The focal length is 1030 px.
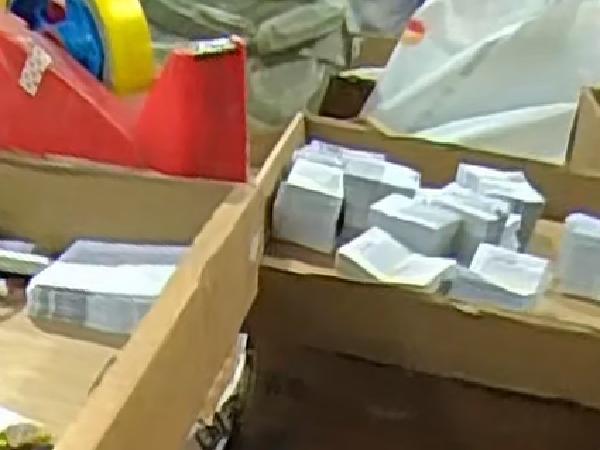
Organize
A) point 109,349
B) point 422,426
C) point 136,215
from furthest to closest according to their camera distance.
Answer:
1. point 422,426
2. point 136,215
3. point 109,349

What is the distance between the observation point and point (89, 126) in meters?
0.500

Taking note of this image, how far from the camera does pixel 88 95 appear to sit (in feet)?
1.638

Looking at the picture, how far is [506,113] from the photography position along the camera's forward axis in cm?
143.4

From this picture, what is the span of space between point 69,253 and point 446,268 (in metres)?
0.336

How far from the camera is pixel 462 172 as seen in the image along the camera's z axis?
0.958 meters

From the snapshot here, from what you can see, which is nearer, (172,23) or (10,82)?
(10,82)

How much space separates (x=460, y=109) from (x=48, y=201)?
1.034m

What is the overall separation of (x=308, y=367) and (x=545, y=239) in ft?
1.021

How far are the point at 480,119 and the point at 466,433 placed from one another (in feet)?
2.311

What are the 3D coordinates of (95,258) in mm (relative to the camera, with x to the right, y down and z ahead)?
(-93, 15, 467)

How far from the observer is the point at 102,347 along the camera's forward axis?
0.421 meters

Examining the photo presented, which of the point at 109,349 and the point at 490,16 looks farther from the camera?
the point at 490,16

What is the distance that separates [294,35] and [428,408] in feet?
2.370

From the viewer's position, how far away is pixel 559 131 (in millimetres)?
1509

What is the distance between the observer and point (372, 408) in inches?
31.87

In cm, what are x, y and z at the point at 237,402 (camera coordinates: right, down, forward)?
(-5.2, 14.9, 86.6)

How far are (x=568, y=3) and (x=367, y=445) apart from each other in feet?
2.718

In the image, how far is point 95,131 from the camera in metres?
0.499

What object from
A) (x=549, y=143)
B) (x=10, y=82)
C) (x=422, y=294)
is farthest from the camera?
(x=549, y=143)

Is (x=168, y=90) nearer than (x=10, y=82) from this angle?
Yes

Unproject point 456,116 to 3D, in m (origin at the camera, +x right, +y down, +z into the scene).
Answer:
(0.221, -0.154, 1.445)

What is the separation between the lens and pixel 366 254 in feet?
2.437
